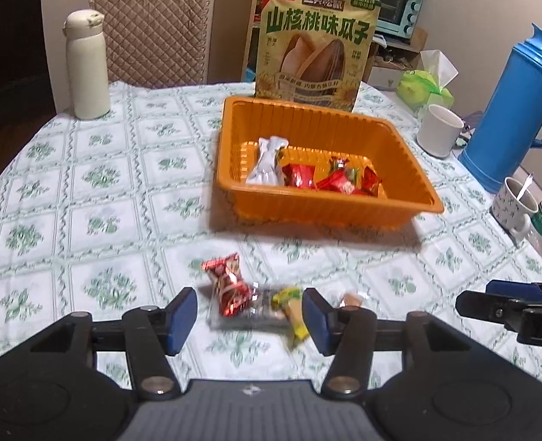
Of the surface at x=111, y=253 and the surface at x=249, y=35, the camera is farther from the surface at x=249, y=35.
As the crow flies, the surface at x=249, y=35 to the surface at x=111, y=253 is 93 cm.
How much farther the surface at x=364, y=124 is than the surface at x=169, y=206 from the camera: 12 cm.
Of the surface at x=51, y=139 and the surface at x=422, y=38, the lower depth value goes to the surface at x=51, y=139.
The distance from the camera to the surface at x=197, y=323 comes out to 27 cm.
